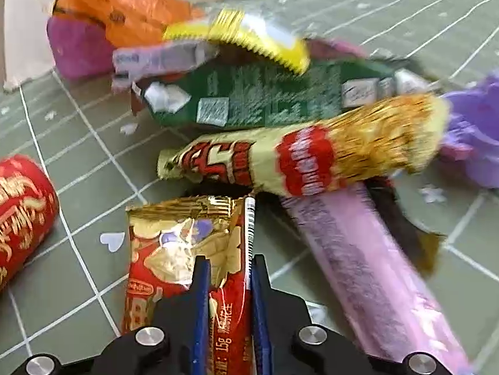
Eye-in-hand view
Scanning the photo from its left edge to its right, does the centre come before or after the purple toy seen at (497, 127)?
before
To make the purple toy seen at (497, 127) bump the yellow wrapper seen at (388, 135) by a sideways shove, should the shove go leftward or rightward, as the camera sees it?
leftward
